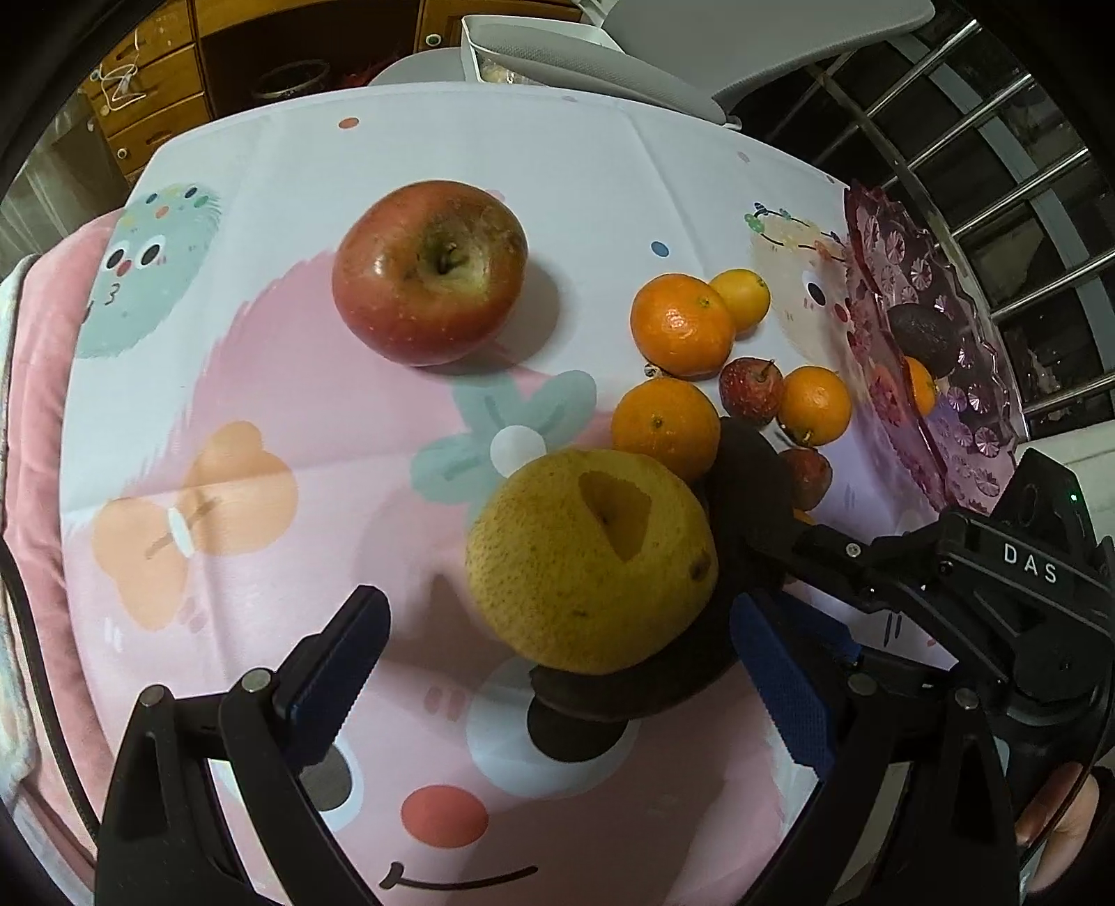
(1) A tool is carried from the orange @ (683, 328) straight over to the apple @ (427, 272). Does it head right or left in the picture?
Solution: left
(2) After the wrist spins the camera half a turn around its viewing axis, where would the orange @ (683, 328) be relative to the apple: right or left?
Solution: left
